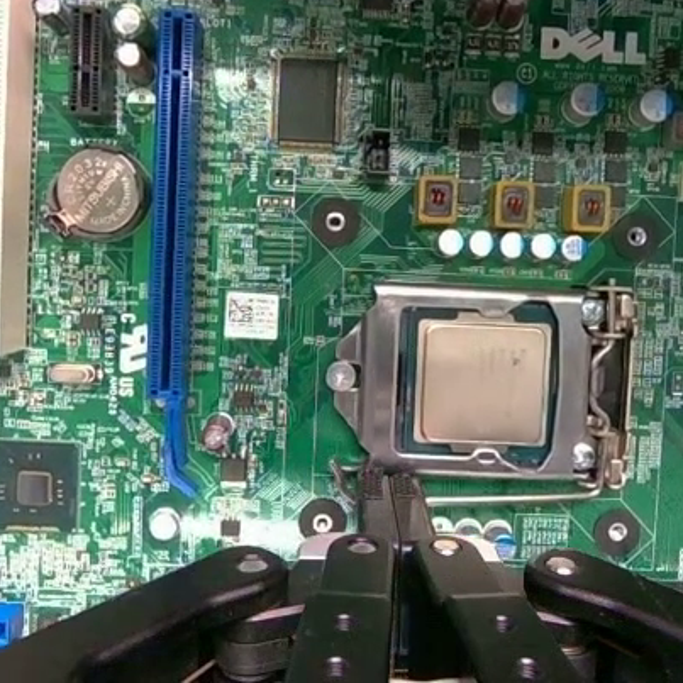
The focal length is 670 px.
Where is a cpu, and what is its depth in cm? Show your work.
Pixel: (480, 383)
Opposite edges: (417, 379), (546, 384)
Size in the image = √((546 - 417)² + (384 - 379)²) = 129 px
True size ≈ 3.1 cm
Depth = focal length × true size / size in the image = 670 × 3.1 / 129 = 16.1 cm
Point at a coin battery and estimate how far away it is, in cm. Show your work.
Pixel: (94, 194)
Opposite edges: (51, 193), (148, 193)
Size in the image = 148 - 51 = 97 px
True size ≈ 2.3 cm
Depth = focal length × true size / size in the image = 670 × 2.3 / 97 = 15.9 cm
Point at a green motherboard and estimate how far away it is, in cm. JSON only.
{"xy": [329, 124], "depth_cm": 16.3}
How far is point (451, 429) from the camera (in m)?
0.16
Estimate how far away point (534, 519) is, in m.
0.17
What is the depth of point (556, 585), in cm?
10.3
